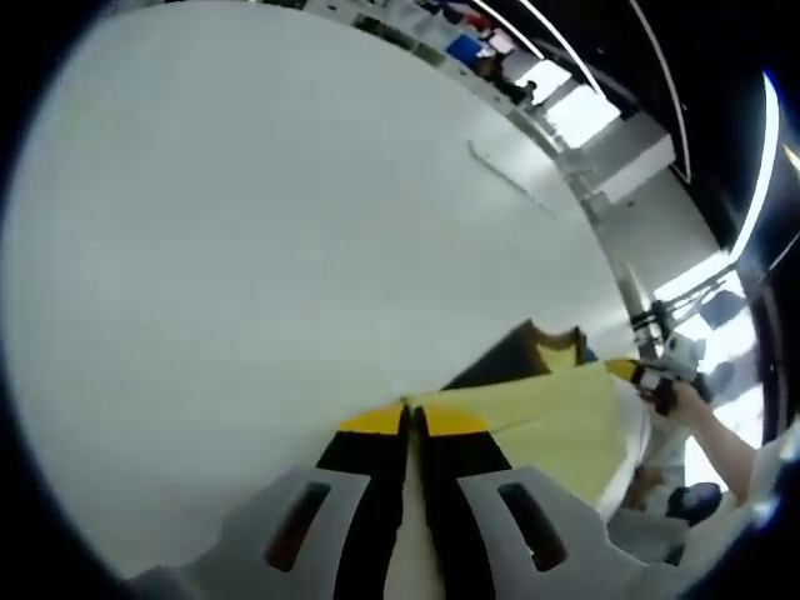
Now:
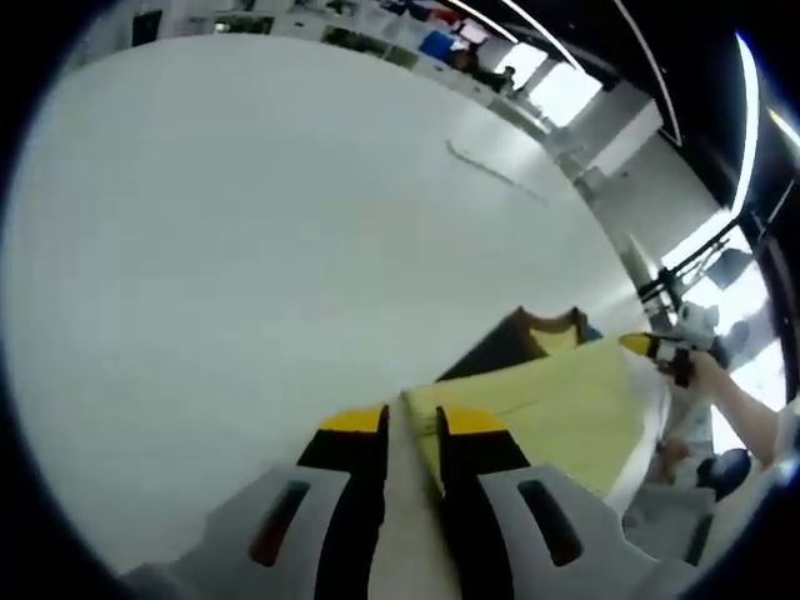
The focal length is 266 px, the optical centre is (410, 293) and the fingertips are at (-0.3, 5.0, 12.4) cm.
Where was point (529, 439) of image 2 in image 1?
[524, 452]
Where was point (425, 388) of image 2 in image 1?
[431, 395]
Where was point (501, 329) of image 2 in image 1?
[510, 341]
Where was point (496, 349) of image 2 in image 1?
[504, 361]
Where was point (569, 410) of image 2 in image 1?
[564, 430]
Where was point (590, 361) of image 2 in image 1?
[584, 382]
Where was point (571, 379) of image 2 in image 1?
[567, 398]
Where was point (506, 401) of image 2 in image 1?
[507, 415]
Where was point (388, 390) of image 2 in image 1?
[387, 394]
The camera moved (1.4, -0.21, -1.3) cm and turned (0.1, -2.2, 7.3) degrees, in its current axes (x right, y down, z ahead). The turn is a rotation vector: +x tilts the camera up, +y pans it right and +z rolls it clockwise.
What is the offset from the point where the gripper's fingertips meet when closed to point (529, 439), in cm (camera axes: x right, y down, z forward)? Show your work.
Match in image 1: (524, 452)
Lens distortion: too large to triangulate
Depth: about 15.2 cm
Right of the camera: about 8.3 cm
Down from the camera: about 10.2 cm
From the fingertips = (right, down, depth) - fingertips = (8.3, 10.2, 15.2) - (-0.3, 5.0, 12.4) = (8.6, 5.2, 2.8) cm
Would the fingertips close on that exact spot? no
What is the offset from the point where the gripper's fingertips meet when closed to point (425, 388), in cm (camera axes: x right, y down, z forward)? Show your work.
Match in image 1: (431, 395)
Lens distortion: small
Without the rotation = (431, 395) rotated by (-0.1, 2.2, -7.3) degrees = (454, 392)
Shift in x = 454 - 425 = 29 px
Pixels from centre = 454 - 410 = 44 px
Depth = (focal length * move right - pixels from centre * move ahead) / shift = (266 * 1.4 - 44 * (-1.3)) / 29 = (372.4 - (-57.2)) / 29 = 429.6 / 29 = 14.8 cm
Right of the camera: about 0.9 cm
Down from the camera: about 5.5 cm
From the fingertips = (right, down, depth) - fingertips = (0.9, 5.5, 14.8) - (-0.3, 5.0, 12.4) = (1.2, 0.5, 2.4) cm
Would the fingertips close on that exact spot? no
